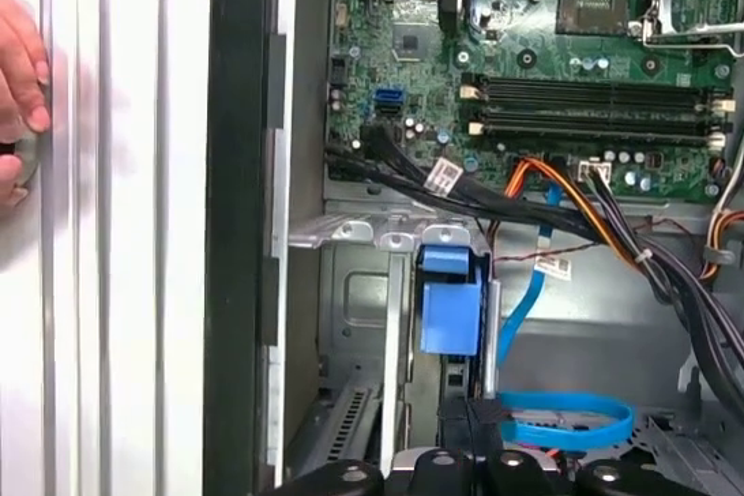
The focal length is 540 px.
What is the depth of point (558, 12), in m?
0.328
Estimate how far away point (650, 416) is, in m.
0.360
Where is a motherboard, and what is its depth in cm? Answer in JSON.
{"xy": [495, 0], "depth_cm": 32.8}
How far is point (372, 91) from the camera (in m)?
0.335
